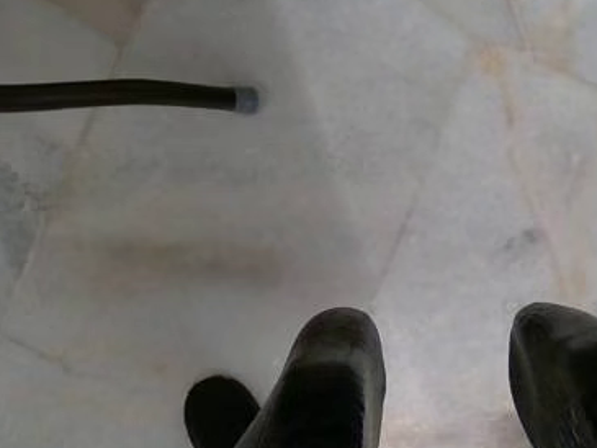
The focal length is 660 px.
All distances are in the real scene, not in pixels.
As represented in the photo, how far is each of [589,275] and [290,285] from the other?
0.310 m

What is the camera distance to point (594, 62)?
0.688m

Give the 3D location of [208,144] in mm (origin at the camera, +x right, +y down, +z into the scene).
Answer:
(-89, -79, 697)

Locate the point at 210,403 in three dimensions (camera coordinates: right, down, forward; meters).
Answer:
(-0.085, 0.175, 0.644)

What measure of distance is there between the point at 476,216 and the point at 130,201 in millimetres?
353

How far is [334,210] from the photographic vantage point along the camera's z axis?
2.225 ft

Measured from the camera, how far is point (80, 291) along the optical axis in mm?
681

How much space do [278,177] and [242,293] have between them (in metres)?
0.124

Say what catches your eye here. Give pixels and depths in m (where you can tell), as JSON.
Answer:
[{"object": "marble floor", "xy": [588, 94], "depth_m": 0.683}, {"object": "black table leg", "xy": [49, 94]}]

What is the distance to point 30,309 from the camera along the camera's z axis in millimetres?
681

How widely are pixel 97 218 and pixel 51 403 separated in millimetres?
188

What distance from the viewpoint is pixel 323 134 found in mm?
692

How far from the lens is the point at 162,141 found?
700 mm

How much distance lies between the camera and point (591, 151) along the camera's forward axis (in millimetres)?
672

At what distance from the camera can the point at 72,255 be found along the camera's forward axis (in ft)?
2.254
